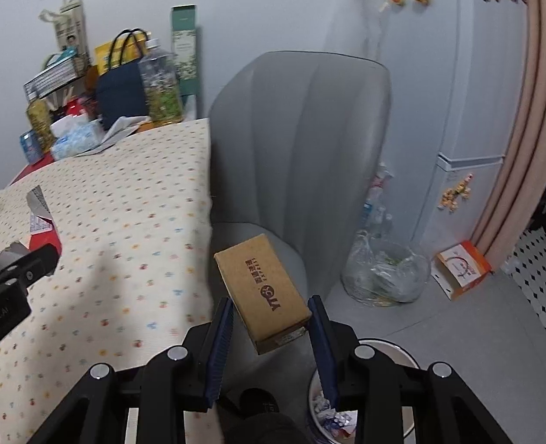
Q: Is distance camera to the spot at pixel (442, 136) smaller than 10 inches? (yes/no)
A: No.
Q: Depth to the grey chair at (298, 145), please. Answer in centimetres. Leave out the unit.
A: 56.6
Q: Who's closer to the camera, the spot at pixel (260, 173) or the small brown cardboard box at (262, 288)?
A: small brown cardboard box at (262, 288)
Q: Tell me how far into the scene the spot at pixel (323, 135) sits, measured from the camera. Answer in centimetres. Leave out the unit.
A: 49.4
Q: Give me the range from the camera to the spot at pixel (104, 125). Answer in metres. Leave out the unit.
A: 0.618
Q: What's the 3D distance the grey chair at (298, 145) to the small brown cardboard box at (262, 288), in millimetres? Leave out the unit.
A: 503
